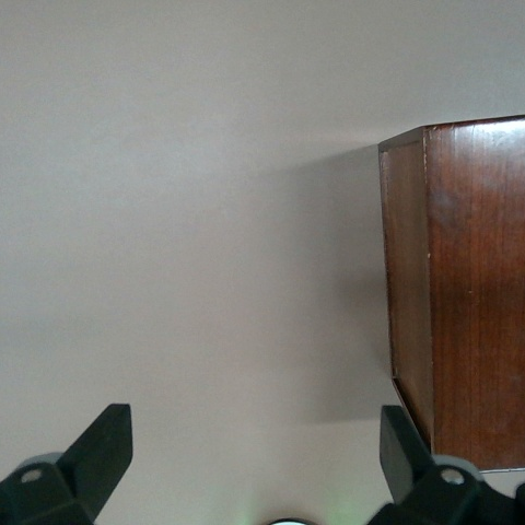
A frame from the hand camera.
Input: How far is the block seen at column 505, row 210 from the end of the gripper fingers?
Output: My estimate: 31.5 cm.
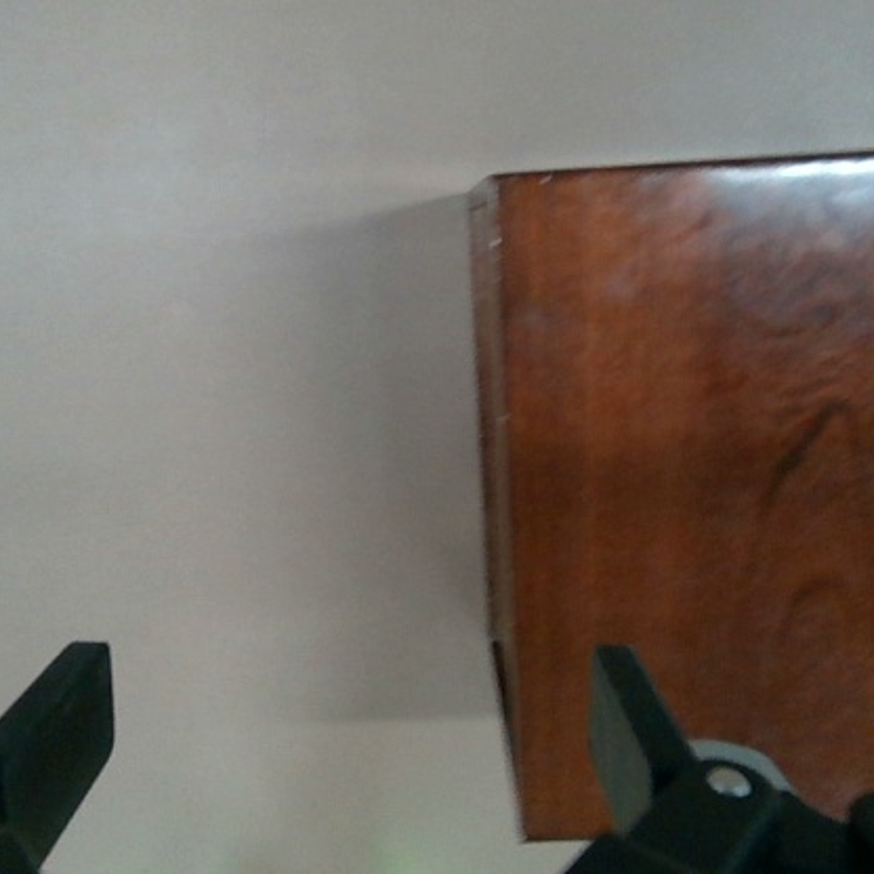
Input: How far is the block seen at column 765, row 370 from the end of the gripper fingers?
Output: My estimate: 28.9 cm.
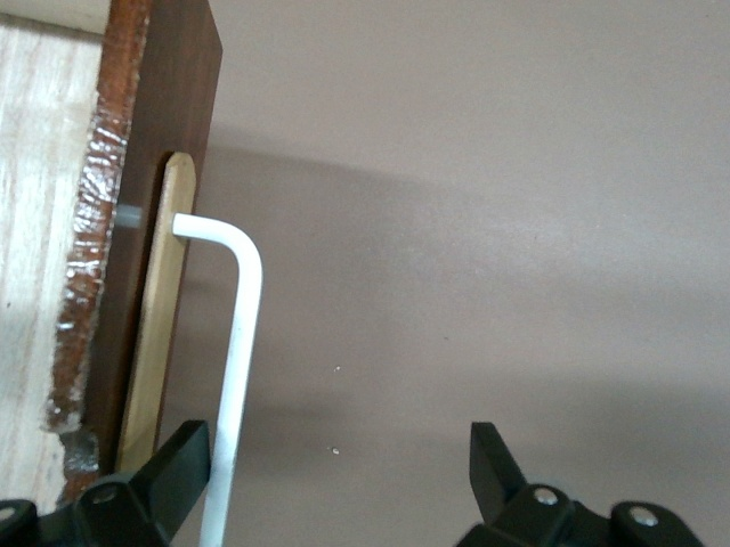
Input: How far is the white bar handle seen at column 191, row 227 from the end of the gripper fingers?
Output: My estimate: 9.4 cm.
